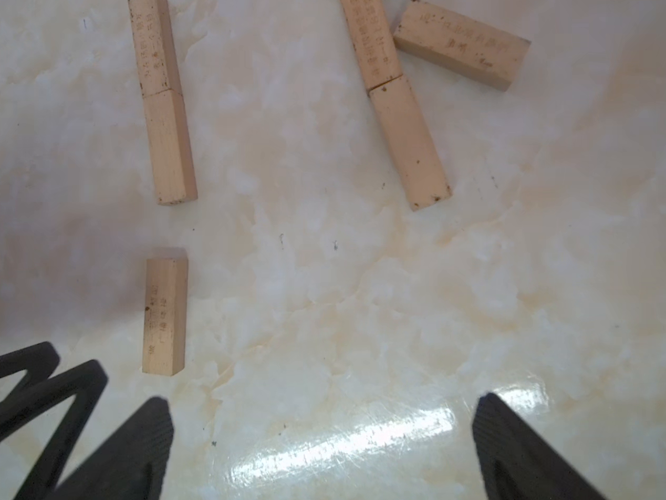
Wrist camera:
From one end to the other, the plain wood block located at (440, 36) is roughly 2.9 inches.
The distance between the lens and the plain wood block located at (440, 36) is 8.4 inches.
